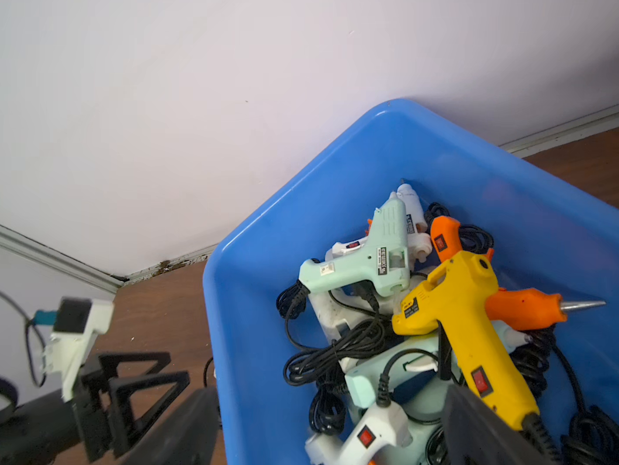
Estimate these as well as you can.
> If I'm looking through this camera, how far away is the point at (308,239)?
39.2 cm
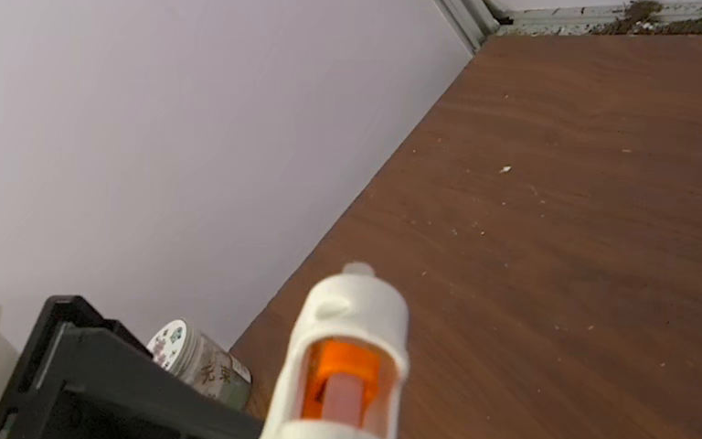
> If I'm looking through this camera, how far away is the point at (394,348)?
11.4 cm
